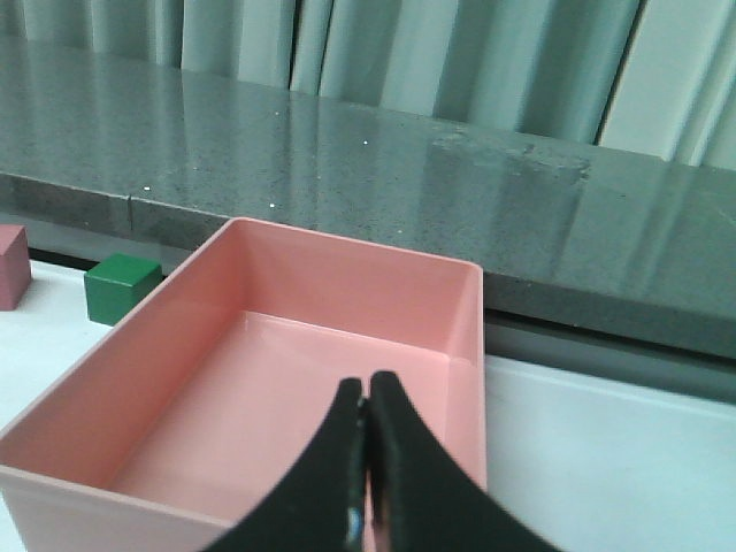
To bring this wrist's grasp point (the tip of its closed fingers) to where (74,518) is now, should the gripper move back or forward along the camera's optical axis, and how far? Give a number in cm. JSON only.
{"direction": "forward", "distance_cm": 15.1}

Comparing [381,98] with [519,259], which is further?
[381,98]

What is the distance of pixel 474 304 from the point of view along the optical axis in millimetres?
483

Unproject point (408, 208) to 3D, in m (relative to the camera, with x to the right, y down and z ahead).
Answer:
(0.042, -0.064, 0.648)

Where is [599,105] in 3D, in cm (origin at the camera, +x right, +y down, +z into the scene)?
(41.7, -29.1, 104.1)

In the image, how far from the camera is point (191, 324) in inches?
18.40

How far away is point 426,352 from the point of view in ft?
1.813

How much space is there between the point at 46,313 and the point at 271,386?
0.786 ft

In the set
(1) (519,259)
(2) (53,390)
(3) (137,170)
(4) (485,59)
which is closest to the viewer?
(2) (53,390)

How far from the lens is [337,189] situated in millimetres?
670

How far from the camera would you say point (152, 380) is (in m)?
0.417

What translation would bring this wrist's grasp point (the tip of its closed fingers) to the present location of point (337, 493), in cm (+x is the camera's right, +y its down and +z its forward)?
(-0.5, -0.2, -4.4)

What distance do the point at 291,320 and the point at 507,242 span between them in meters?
0.241

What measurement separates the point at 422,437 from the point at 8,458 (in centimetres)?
28.5

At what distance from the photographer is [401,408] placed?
9.7cm

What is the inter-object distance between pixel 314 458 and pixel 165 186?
569 millimetres

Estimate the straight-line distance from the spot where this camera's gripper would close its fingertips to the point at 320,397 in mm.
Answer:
369

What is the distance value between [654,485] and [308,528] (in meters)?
0.464

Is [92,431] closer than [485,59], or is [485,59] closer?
[92,431]

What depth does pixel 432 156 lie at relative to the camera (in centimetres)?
84.6

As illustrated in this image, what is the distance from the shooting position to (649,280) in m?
0.557

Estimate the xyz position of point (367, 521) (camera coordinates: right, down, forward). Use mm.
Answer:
(-1, 41, 91)

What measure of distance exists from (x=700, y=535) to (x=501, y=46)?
2.874ft

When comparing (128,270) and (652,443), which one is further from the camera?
(128,270)

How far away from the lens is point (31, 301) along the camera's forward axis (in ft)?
1.820

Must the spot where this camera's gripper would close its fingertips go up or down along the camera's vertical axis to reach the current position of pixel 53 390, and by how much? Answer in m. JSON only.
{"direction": "down", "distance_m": 0.038}

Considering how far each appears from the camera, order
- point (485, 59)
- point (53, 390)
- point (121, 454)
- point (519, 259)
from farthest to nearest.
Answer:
point (485, 59) → point (519, 259) → point (121, 454) → point (53, 390)
